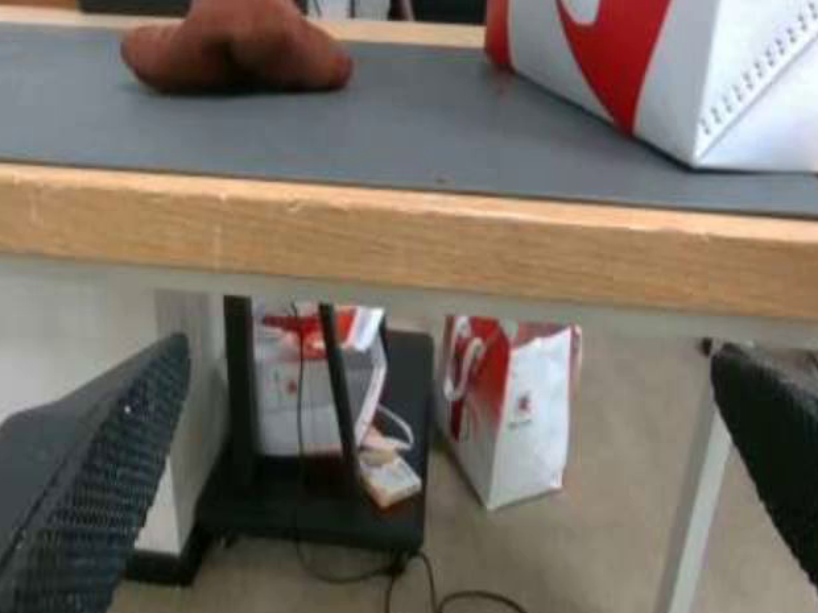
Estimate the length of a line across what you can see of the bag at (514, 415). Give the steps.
Physical size ≈ 31.5 cm
Edges: (437, 406), (569, 422)
Size in pixels = sqrt((569 - 437)^2 + (422 - 406)^2) = 133 px
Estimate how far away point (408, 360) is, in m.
1.65
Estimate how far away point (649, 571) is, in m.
1.21
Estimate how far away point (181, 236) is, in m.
0.25
